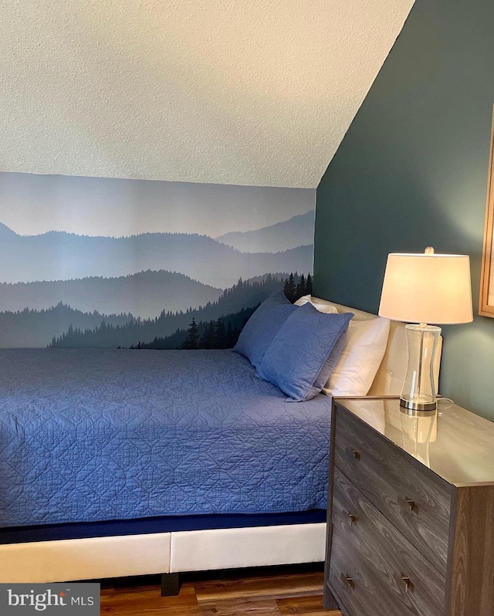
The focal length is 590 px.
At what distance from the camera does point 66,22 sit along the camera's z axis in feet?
8.10

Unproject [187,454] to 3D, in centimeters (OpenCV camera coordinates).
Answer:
(-21, 51, 207)

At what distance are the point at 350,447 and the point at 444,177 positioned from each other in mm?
1044

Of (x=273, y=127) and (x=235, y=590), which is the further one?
(x=273, y=127)

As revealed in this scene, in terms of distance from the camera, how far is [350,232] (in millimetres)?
3100

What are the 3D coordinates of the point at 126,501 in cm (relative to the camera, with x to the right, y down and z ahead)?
(-41, 66, 202)

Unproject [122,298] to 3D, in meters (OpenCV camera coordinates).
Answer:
(-0.75, -0.06, 3.56)

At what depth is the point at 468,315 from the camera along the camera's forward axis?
1790 millimetres

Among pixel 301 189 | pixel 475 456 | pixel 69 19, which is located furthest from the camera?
pixel 301 189

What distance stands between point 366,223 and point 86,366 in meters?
1.51

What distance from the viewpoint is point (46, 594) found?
1.88 metres

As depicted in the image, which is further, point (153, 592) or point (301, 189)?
point (301, 189)

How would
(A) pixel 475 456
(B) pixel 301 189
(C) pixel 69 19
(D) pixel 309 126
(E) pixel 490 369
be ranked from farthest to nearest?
(B) pixel 301 189 → (D) pixel 309 126 → (C) pixel 69 19 → (E) pixel 490 369 → (A) pixel 475 456

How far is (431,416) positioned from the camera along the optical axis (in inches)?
70.2

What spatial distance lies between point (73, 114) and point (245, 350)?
1.50 m

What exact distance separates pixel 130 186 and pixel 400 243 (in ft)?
5.74

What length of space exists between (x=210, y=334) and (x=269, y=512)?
1.70 metres

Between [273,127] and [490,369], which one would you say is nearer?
[490,369]

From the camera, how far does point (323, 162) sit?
347 centimetres

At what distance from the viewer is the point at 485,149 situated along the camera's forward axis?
6.27 feet

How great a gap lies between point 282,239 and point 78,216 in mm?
1248

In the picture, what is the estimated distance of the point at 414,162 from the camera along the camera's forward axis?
239 centimetres

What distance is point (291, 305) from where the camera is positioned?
3037mm
